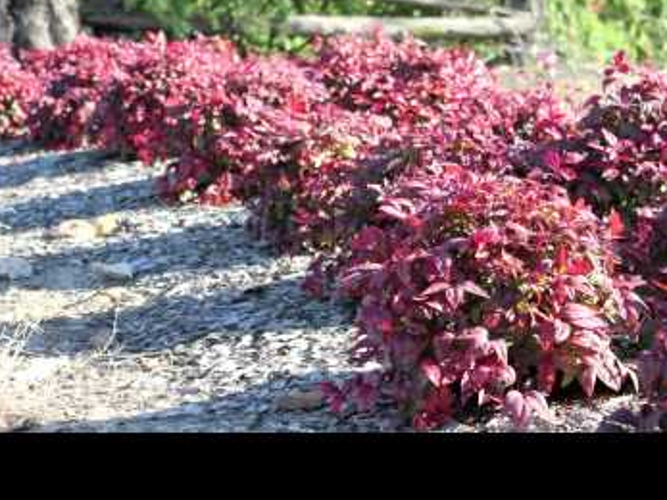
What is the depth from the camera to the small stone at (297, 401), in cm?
421.9
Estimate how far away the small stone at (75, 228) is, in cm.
684.8
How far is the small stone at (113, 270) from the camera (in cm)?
604.5
